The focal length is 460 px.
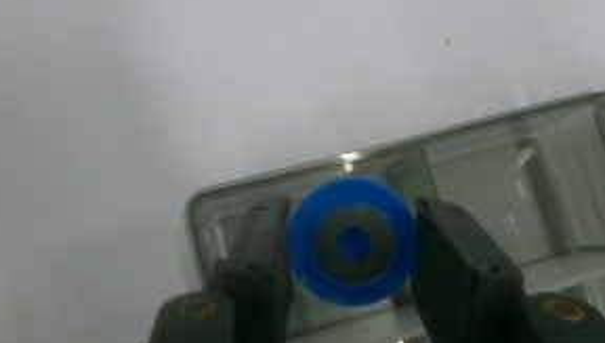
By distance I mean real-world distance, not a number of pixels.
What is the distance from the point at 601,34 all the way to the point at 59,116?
0.679 feet

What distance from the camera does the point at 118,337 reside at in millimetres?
146

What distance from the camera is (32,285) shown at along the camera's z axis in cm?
14.7

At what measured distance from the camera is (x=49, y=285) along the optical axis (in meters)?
0.15

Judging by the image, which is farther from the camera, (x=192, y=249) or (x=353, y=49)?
(x=353, y=49)

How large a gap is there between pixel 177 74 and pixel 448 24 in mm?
104

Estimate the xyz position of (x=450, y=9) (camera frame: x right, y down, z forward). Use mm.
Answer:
(57, -62, 179)

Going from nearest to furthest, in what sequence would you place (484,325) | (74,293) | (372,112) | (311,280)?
(484,325), (311,280), (74,293), (372,112)

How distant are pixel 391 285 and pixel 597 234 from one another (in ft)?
0.40

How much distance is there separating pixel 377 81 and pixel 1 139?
132 mm

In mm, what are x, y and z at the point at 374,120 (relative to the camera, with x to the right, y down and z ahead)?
(27, -18, 168)

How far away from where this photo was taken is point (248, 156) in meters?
0.16

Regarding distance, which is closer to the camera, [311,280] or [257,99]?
[311,280]

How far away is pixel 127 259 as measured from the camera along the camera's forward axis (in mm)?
151

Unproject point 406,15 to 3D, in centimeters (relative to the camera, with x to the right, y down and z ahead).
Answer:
(4.0, -5.9, 17.7)

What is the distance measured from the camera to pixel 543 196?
16.8 centimetres

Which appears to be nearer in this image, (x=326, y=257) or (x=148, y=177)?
(x=326, y=257)

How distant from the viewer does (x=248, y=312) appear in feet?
0.23

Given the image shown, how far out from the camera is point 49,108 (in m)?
0.16

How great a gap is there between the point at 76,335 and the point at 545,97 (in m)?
0.19

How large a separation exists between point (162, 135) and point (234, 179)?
1.15 inches

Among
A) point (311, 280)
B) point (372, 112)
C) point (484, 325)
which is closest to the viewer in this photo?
point (484, 325)

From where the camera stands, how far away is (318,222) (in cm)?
8.6
